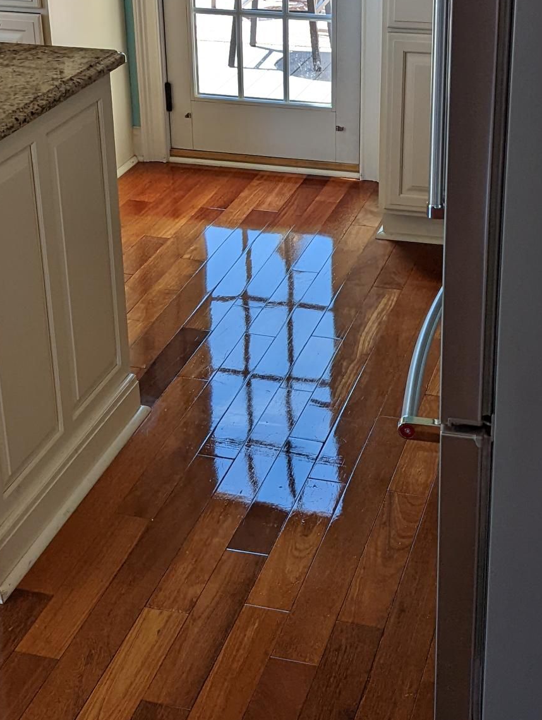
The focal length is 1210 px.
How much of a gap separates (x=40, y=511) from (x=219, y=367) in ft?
2.75

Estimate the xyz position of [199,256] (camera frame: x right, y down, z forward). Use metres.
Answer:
(-0.24, -0.35, 4.00)

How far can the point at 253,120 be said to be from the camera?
15.3 ft

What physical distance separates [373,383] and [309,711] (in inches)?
46.9

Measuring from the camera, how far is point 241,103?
4.64m

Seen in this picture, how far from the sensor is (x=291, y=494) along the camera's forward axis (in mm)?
2818

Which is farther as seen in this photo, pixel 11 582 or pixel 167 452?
pixel 167 452

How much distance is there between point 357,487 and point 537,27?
153 cm

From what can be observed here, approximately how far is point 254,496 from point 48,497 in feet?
1.55

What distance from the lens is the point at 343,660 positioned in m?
2.33

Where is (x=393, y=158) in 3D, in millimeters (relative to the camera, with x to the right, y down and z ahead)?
(406, -669, 3968)

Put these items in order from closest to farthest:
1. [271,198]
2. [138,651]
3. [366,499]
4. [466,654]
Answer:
[466,654] → [138,651] → [366,499] → [271,198]

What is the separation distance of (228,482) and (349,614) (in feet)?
1.76

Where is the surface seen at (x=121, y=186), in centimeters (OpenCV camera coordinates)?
(-57, -66, 458)

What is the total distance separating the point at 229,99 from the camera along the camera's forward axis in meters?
4.64

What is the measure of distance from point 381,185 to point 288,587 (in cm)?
187

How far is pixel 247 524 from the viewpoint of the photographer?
272 centimetres

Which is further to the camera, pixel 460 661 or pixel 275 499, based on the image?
pixel 275 499

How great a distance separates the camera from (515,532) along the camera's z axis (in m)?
1.85

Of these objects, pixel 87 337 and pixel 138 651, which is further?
pixel 87 337

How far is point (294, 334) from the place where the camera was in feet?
11.5

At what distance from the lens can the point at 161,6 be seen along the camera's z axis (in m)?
4.53

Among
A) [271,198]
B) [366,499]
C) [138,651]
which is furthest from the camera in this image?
[271,198]
